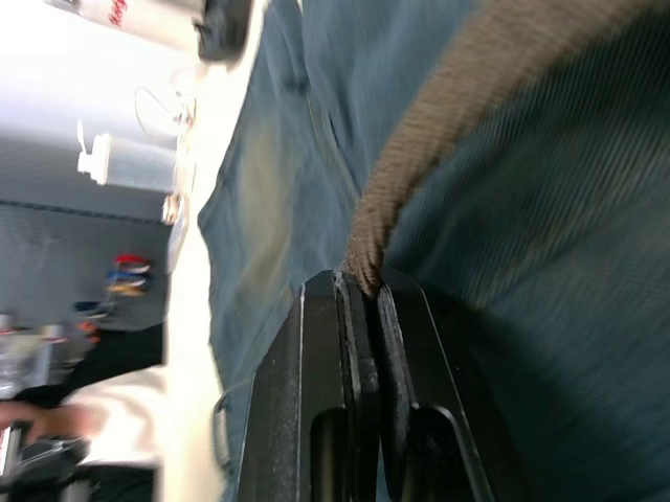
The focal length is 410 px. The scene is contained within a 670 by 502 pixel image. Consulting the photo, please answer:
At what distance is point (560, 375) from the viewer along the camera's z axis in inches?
2.84

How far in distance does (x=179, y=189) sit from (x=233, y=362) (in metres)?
0.44

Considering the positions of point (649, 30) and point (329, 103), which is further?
point (329, 103)

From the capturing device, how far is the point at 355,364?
2.42 inches

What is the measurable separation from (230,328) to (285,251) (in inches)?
5.16

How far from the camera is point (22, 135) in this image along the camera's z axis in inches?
32.11

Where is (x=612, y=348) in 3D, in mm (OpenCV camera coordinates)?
(45, 17, 66)

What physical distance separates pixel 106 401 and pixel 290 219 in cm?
91.8

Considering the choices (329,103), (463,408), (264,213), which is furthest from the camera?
(264,213)

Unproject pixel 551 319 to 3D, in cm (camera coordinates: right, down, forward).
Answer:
(4.0, 1.4, 7.5)

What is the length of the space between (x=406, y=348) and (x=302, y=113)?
19.4cm

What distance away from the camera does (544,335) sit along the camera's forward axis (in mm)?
75

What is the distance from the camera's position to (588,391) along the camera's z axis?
0.07 meters

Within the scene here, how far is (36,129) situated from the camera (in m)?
0.80

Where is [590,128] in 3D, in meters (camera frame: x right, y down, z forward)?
(0.043, -0.020, 0.068)

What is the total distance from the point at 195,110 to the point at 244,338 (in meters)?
0.52

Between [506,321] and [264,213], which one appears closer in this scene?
[506,321]

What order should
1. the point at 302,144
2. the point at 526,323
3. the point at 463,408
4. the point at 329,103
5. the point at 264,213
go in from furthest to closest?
the point at 264,213
the point at 302,144
the point at 329,103
the point at 526,323
the point at 463,408

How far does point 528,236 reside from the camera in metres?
0.08

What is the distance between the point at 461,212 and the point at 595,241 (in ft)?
0.08

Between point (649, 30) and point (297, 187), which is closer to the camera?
point (649, 30)

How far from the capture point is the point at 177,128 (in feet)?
2.56

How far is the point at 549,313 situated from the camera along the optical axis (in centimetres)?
7.5
